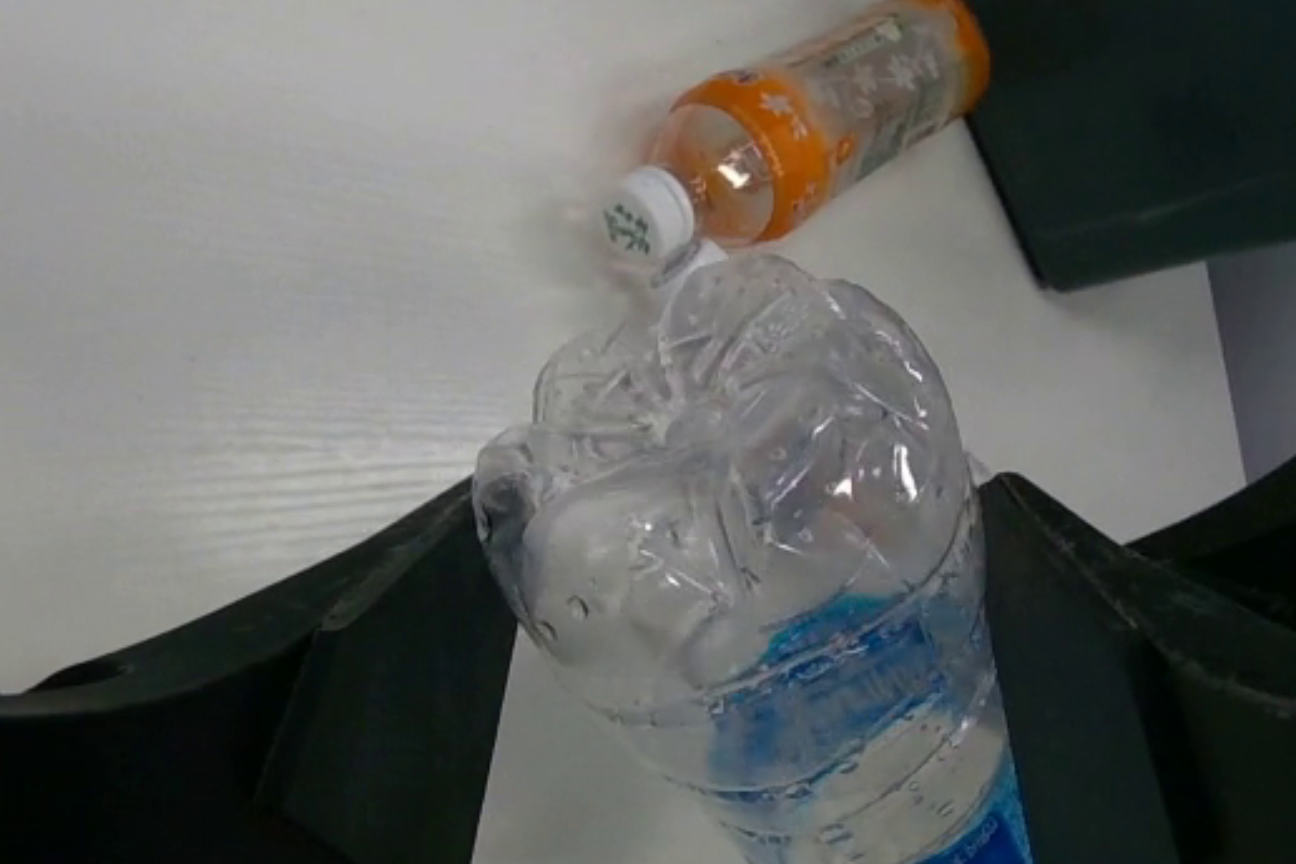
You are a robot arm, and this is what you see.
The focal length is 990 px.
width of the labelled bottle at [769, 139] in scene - 5.5 cm
